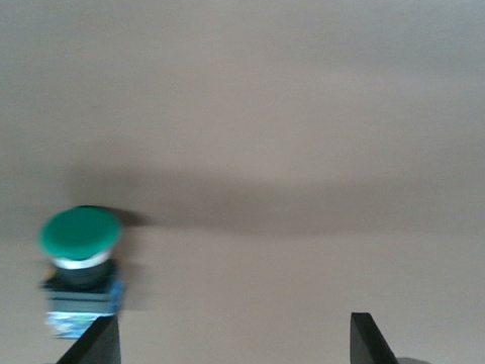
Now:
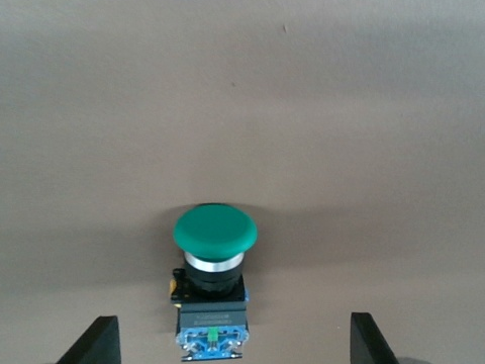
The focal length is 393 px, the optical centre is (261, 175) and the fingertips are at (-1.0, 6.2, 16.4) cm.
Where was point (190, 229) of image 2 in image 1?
[57, 232]
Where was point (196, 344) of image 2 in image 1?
[68, 326]
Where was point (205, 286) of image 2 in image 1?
[71, 279]
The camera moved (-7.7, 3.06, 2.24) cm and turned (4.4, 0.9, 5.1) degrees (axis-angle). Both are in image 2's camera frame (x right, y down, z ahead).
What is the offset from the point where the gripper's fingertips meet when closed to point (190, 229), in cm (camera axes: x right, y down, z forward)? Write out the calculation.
Match in image 1: (57, 232)
Lens distortion: small
With the camera's turn undone = (57, 232) rotated by (-4.4, -0.9, -5.1) degrees = (53, 283)
Shift in x = 53 - 190 = -137 px
Pixels from centre = 53 - 261 = -208 px
Depth = (focal length · move right - pixels from centre · move ahead) / shift = (393 · (-7.7) - (-208) · 2.24) / (-137) = (-3026.1 - (-465.92)) / (-137) = -2560.18 / (-137) = 18.7 cm
Right of the camera = (x - centre x) · depth / focal length = (190 - 261) · 18.7 / 393 = -3.4 cm
Down from the camera = (y - centre y) · depth / focal length = (229 - 175) · 18.7 / 393 = 2.6 cm
From the fingertips = (right, down, depth) - fingertips = (-3.4, 2.6, 18.7) - (-1.0, 6.2, 16.4) = (-2.4, -3.6, 2.3) cm
Between the fingers? no
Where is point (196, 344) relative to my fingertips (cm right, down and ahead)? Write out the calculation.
Match in image 1: (68, 326)
Lens distortion: small
With the camera's turn undone = (68, 326) rotated by (-4.4, -0.9, -5.1) degrees = (70, 381)
Shift in x = 70 - 196 = -126 px
Pixels from centre = 70 - 261 = -191 px
Depth = (focal length · move right - pixels from centre · move ahead) / shift = (393 · (-7.7) - (-191) · 2.24) / (-126) = (-3026.1 - (-427.84)) / (-126) = -2598.26 / (-126) = 20.6 cm
Right of the camera = (x - centre x) · depth / focal length = (196 - 261) · 20.6 / 393 = -3.4 cm
Down from the camera = (y - centre y) · depth / focal length = (344 - 175) · 20.6 / 393 = 8.9 cm
From the fingertips = (right, down, depth) - fingertips = (-3.4, 8.9, 20.6) - (-1.0, 6.2, 16.4) = (-2.4, 2.7, 4.2) cm
Between the fingers? no
